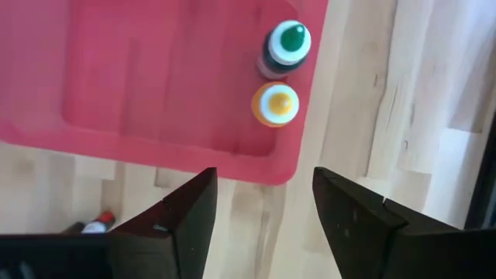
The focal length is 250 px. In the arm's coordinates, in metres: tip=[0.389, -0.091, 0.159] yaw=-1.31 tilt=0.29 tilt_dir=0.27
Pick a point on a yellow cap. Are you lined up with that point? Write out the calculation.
Yellow cap: at (275, 105)
Spot straight below the gripper: (257, 145)
Gap right in the picture ~ 0.008 m
Gap up in the picture ~ 0.037 m
Picture right, in the arm's axes = (cos(yaw), sin(yaw)) = (cos(-1.31), sin(-1.31)) = (0.258, -0.966)
Picture up, in the arm's axes = (-sin(yaw), cos(yaw)) = (0.966, 0.258)
Move = gap right * picture right + gap up * picture up = 0.008 * (0.258, -0.966) + 0.037 * (0.966, 0.258) = (0.038, 0.002) m
Goal = tip + move = (0.389, -0.091) + (0.038, 0.002) = (0.427, -0.089) m
Length of the move = sqrt(0.038**2 + 0.002**2) = 0.038 m
Lined up (within 0.02 m)? 0.038 >= 0.02, so no
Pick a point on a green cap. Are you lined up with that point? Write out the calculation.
Green cap: at (290, 42)
Spot straight below the gripper: (257, 145)
Gap right in the picture ~ 0.017 m
Gap up in the picture ~ 0.077 m
Picture right, in the arm's axes = (cos(yaw), sin(yaw)) = (cos(-1.31), sin(-1.31)) = (0.258, -0.966)
Picture up, in the arm's axes = (-sin(yaw), cos(yaw)) = (0.966, 0.258)
Move = gap right * picture right + gap up * picture up = 0.017 * (0.258, -0.966) + 0.077 * (0.966, 0.258) = (0.079, 0.003) m
Goal = tip + move = (0.389, -0.091) + (0.079, 0.003) = (0.468, -0.088) m
Length of the move = sqrt(0.079**2 + 0.003**2) = 0.079 m
Lined up (within 0.02 m)? 0.079 >= 0.02, so no
